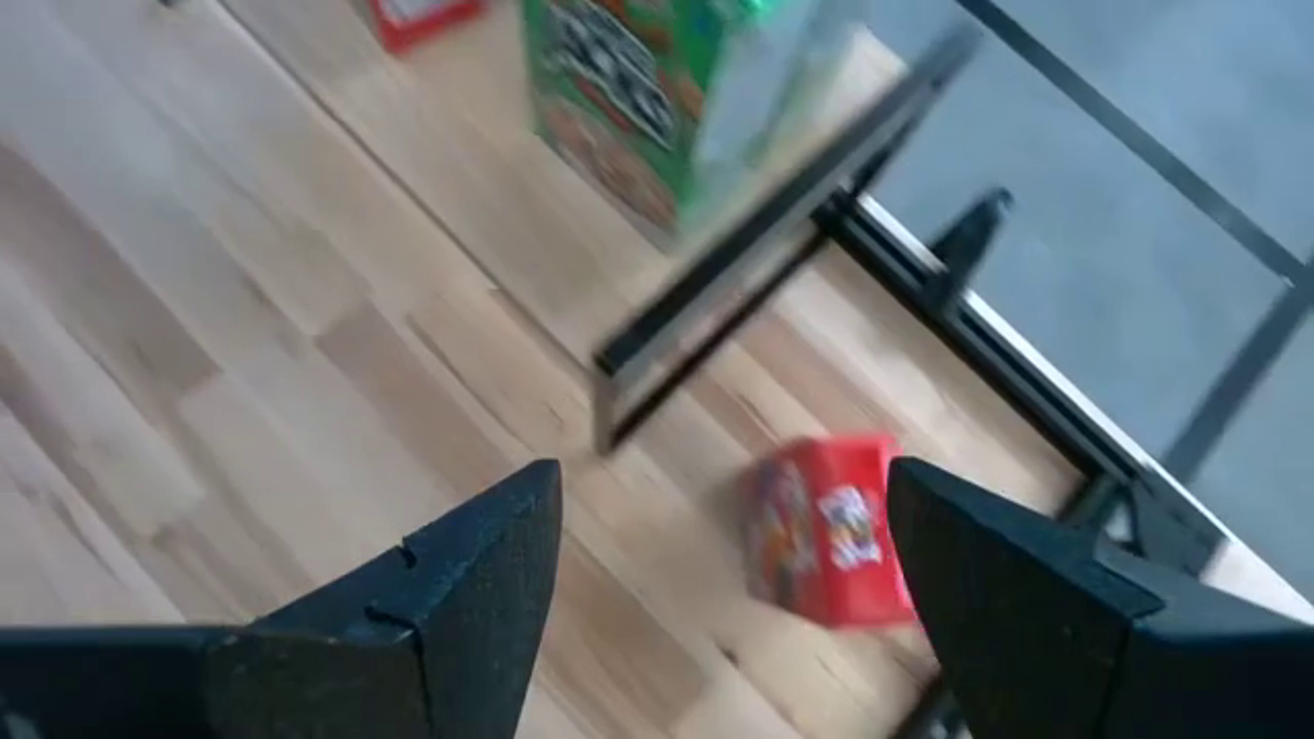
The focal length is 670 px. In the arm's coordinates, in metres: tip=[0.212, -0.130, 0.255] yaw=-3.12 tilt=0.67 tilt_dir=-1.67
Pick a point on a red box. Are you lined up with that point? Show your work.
Red box: pixel (824, 563)
Going straight down, the gripper lands at: (643, 550)
Offset right in the picture: about 0.063 m
Offset up in the picture: about -0.009 m
Picture right, in the arm's axes = (cos(yaw), sin(yaw)) = (cos(-3.12), sin(-3.12)) = (-1.000, -0.022)
Picture up, in the arm's axes = (-sin(yaw), cos(yaw)) = (0.022, -1.000)
Move = offset right * picture right + offset up * picture up = 0.063 * (-1.000, -0.022) + (-0.009) * (0.022, -1.000) = (-0.063, 0.008) m
Target = tip + move = (0.212, -0.130) + (-0.063, 0.008) = (0.149, -0.122) m
Distance to move = sqrt((-0.063)^2 + 0.008^2) = 0.064 m
Lined up (within 0.02 m)? 0.064 >= 0.02, so no
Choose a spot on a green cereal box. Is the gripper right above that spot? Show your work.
Green cereal box: pixel (660, 72)
Going straight down, the gripper lands at: (643, 550)
Offset right in the picture: about -0.011 m (measured in the arm's xy plane; from this camera angle, the point appears right of the landing spot)
Offset up in the picture: about 0.108 m
Picture right, in the arm's axes = (cos(yaw), sin(yaw)) = (cos(-3.12), sin(-3.12)) = (-1.000, -0.022)
Picture up, in the arm's axes = (-sin(yaw), cos(yaw)) = (0.022, -1.000)
Move = offset right * picture right + offset up * picture up = -0.011 * (-1.000, -0.022) + 0.108 * (0.022, -1.000) = (0.013, -0.108) m
Target = tip + move = (0.212, -0.130) + (0.013, -0.108) = (0.225, -0.238) m
Distance to move = sqrt(0.013^2 + (-0.108)^2) = 0.109 m
Lined up (within 0.02 m)? 0.109 >= 0.02, so no
